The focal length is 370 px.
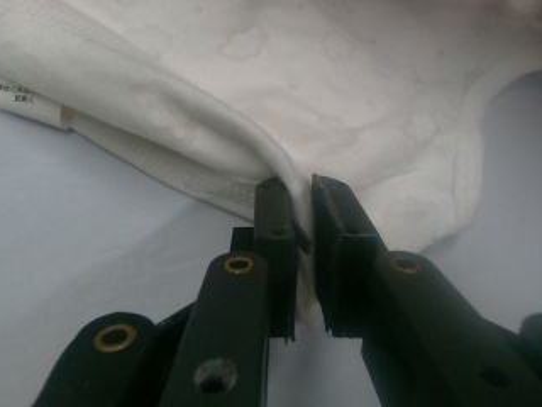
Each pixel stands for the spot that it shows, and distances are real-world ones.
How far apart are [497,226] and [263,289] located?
0.116 metres

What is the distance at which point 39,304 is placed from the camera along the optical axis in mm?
86

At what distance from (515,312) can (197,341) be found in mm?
121

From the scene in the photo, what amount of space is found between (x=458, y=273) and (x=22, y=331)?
12.4cm

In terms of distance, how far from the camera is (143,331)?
0.058 metres

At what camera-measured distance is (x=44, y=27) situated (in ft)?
0.303

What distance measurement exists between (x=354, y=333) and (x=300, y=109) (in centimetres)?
6.6

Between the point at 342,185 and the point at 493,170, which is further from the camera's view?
the point at 493,170

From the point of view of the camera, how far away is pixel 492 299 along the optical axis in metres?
0.126

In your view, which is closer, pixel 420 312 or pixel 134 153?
pixel 420 312

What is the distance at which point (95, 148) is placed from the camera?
9.3 centimetres

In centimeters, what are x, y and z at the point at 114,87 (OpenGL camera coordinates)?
(-3.9, 2.9, -9.1)

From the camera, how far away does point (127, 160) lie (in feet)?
0.304

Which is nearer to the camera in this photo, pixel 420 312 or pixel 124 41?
pixel 420 312

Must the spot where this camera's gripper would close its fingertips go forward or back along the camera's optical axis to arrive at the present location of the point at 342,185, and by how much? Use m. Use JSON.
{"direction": "back", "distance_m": 0.018}

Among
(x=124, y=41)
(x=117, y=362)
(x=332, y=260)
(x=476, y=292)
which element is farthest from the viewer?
(x=476, y=292)

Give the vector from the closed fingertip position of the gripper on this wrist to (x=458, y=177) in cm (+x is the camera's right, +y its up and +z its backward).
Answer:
(5.3, 1.0, -0.6)

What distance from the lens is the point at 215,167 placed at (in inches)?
3.72

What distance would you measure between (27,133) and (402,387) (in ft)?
0.331

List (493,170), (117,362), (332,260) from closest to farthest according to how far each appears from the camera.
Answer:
(117,362) → (332,260) → (493,170)

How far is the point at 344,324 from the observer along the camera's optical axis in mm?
79

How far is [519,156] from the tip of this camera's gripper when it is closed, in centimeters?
11.3

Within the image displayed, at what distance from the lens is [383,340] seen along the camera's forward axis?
0.223 ft

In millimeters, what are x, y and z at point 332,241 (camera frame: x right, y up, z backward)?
(13, -8, -79)

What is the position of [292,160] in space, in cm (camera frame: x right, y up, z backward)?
(0.6, 1.2, -10.1)

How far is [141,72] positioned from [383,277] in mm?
75

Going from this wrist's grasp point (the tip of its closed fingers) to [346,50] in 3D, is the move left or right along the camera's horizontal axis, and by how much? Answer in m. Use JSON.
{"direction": "right", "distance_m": 0.020}
